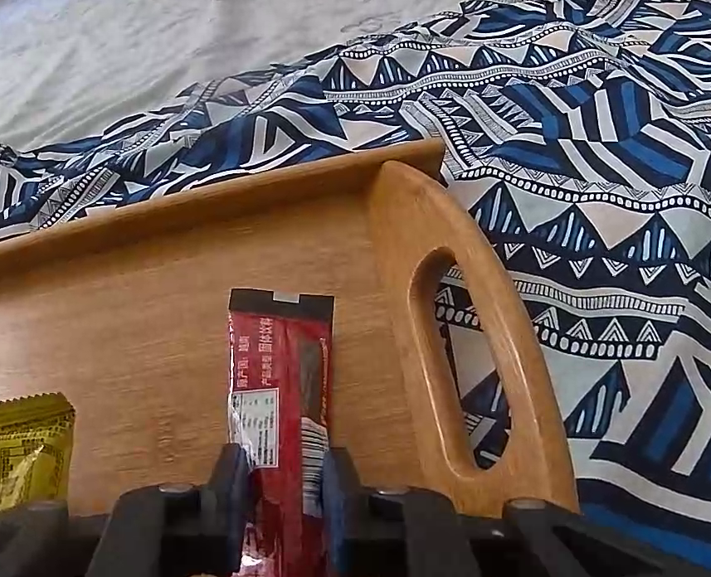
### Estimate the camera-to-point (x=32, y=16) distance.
34.8 inches

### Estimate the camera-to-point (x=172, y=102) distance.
16.3 inches

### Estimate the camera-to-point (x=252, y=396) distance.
7.0 inches

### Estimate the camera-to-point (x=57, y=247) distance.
11.0 inches

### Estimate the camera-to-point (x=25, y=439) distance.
6.0 inches

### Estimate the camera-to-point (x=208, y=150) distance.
13.6 inches

